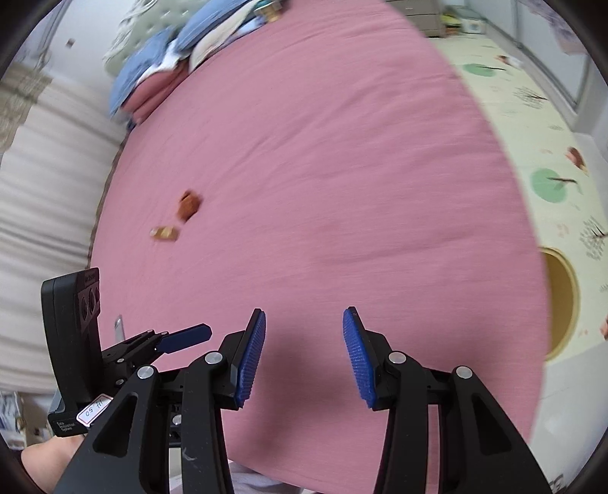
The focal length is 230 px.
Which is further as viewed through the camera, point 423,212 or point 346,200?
point 346,200

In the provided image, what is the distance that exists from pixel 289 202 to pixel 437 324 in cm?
27.6

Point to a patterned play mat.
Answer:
[532, 125]

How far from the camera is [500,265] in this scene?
206mm

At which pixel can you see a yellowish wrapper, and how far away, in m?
(165, 233), 0.504 m

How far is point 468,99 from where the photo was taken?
0.845 ft

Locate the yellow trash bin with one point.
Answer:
[562,300]

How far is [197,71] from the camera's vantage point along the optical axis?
917 mm

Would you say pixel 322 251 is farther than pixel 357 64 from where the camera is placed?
No

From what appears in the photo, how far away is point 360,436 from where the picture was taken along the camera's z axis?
0.23 m

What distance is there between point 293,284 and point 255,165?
0.25 meters

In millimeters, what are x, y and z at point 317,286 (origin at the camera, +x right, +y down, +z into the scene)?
(19, 42, 309)

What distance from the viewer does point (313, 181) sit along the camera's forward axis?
0.35 meters

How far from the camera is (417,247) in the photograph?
260 mm

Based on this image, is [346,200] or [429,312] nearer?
[429,312]

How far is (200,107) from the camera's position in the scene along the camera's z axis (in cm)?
66.3

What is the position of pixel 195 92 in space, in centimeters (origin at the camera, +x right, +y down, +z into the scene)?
(-48.1, -72.6, 76.9)

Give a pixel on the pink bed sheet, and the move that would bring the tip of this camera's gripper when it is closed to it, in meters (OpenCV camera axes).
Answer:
[323, 171], offset (0.031, -0.167, 0.217)

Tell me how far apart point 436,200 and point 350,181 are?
0.413 ft

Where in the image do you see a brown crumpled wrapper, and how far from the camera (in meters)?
[188,205], 0.465 meters

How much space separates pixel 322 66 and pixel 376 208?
0.41 meters

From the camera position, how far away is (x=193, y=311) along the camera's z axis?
420mm
